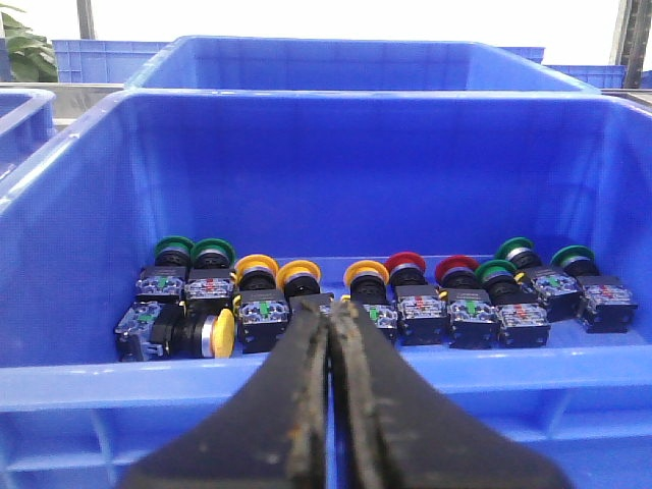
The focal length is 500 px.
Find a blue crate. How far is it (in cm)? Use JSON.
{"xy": [238, 63], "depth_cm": 69.9}
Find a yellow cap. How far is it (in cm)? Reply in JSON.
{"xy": [222, 335], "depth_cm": 34.4}
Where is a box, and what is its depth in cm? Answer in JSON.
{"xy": [25, 109], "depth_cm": 35.4}
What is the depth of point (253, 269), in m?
0.41
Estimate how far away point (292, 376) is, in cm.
8.0
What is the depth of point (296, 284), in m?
0.40
